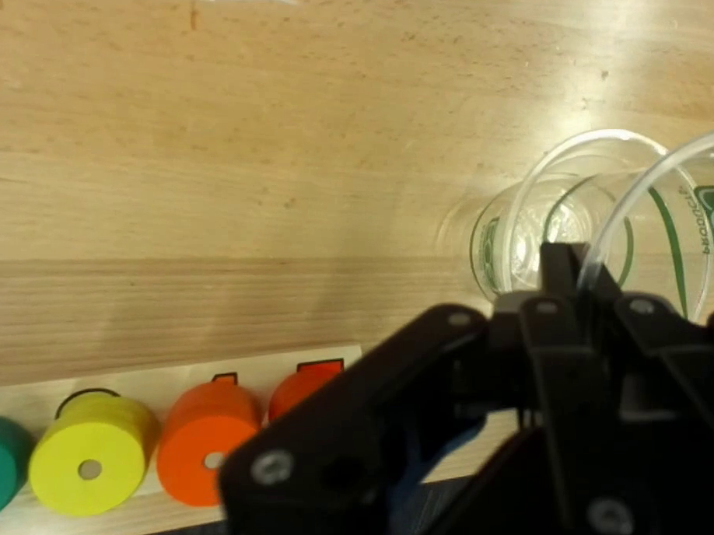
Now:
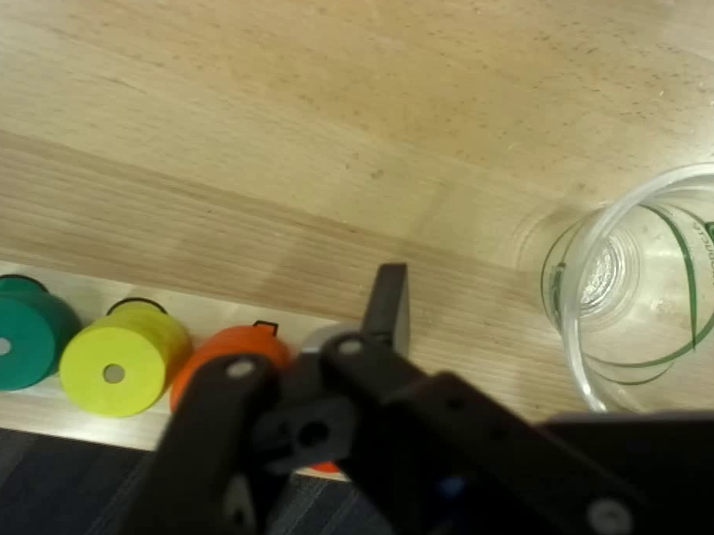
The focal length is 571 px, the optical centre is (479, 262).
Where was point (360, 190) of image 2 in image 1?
[278, 222]
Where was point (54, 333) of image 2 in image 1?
[9, 451]
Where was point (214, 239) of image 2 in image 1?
[145, 309]
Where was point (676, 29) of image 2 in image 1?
[524, 4]
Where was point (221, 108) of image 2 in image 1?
[113, 179]
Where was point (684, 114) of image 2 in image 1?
[551, 78]
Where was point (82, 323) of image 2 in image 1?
[32, 433]
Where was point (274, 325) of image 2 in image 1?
[233, 374]
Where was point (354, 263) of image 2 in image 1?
[292, 292]
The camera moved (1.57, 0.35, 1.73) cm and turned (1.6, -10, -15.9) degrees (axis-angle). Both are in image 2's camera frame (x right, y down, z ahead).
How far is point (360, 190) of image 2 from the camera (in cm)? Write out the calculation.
In image 1: (278, 222)
Lens distortion: small
Without the rotation = (278, 222) rotated by (-1.6, 10, 15.9) degrees = (399, 201)
Shift in x = 399 − 360 = 39 px
Pixels from centre = 399 − 479 = -80 px
Depth = (focal length × move right − pixels from centre × move ahead) / shift = (571 × 1.57 − (-80) × 1.73) / 39 = (896.47 − (-138.4)) / 39 = 1034.87 / 39 = 26.5 cm
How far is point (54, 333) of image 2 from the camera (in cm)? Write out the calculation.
In image 1: (9, 451)
Lens distortion: small
Without the rotation = (9, 451) rotated by (-1.6, 10, 15.9) degrees = (123, 337)
Shift in x = 123 − 54 = 69 px
Pixels from centre = 123 − 479 = -356 px
Depth = (focal length × move right − pixels from centre × move ahead) / shift = (571 × 1.57 − (-356) × 1.73) / 69 = (896.47 − (-615.88)) / 69 = 1512.35 / 69 = 21.9 cm
